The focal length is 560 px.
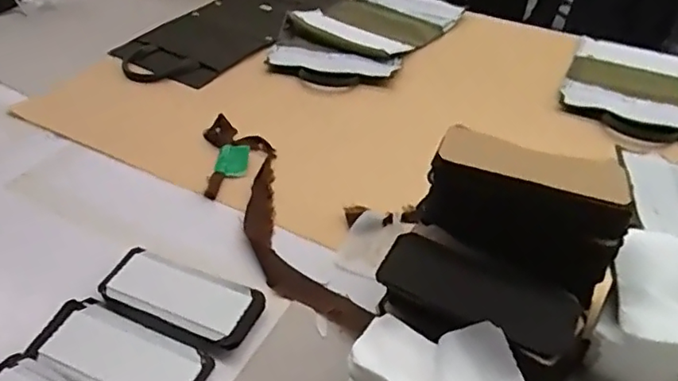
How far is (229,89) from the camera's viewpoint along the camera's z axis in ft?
3.111

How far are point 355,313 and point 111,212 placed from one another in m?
0.310

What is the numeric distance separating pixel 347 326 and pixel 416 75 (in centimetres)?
52.3

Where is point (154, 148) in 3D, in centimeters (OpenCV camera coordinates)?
(-31.1, -7.2, 92.4)

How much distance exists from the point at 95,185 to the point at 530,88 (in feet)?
2.229

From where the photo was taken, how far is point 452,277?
1.900 feet

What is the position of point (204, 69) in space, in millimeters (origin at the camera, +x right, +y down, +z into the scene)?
(-240, -216, 982)

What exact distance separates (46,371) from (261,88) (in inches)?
23.22

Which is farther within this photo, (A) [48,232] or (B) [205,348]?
(A) [48,232]

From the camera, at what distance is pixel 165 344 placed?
0.526 metres

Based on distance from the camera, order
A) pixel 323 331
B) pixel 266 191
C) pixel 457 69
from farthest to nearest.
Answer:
pixel 457 69, pixel 266 191, pixel 323 331

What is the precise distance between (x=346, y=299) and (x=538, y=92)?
1.702 ft

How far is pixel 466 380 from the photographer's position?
49.5 centimetres

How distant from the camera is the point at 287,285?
2.046ft

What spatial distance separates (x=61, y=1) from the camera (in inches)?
44.32

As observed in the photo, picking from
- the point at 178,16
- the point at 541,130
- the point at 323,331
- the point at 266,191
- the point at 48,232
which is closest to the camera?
the point at 323,331

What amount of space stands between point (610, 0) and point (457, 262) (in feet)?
4.732

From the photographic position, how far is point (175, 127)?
92.7cm

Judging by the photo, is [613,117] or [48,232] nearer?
[48,232]

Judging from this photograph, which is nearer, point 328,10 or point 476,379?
point 476,379

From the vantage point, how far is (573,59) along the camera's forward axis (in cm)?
103.5

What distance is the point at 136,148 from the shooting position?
0.913 m

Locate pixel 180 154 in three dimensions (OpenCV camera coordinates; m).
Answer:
(-0.269, -0.062, 0.938)
